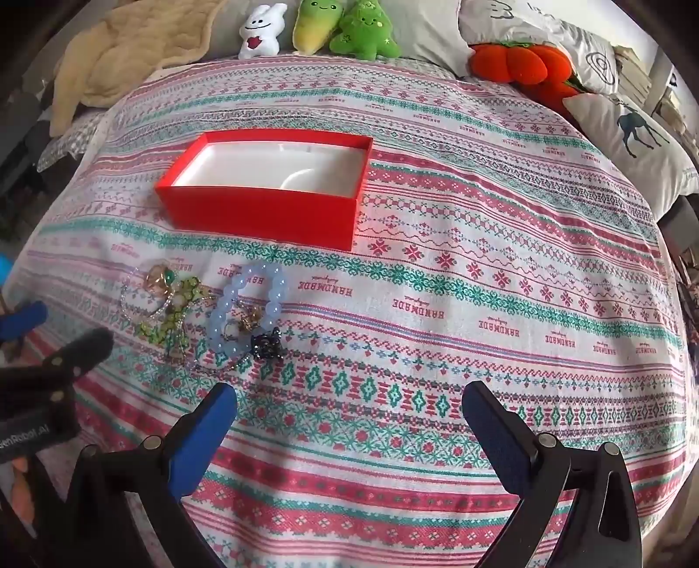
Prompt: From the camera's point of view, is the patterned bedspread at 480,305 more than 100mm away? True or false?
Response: true

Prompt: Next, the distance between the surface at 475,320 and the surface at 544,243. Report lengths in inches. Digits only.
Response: 5.7

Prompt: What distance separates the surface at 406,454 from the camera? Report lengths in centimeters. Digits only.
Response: 14.1

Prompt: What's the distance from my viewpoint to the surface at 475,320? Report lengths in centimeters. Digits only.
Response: 18.9

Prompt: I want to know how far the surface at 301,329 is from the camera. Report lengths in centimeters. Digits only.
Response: 18.2

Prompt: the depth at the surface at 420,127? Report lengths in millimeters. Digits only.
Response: 301

